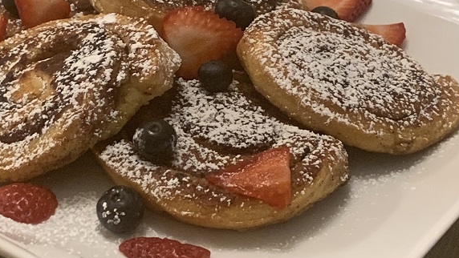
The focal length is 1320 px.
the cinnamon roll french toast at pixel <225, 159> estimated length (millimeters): 84
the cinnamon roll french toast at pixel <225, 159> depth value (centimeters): 45
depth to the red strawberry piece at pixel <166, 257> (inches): 16
